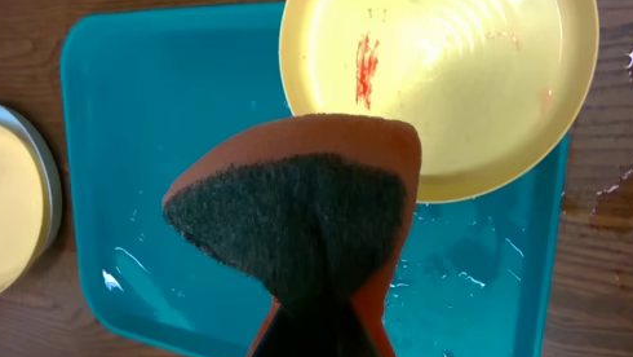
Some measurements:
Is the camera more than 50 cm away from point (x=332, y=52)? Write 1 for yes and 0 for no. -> 0
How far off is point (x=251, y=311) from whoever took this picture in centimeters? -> About 37.2 cm
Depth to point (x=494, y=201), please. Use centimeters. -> About 28.0 cm
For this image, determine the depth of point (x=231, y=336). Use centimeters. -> About 38.5 cm
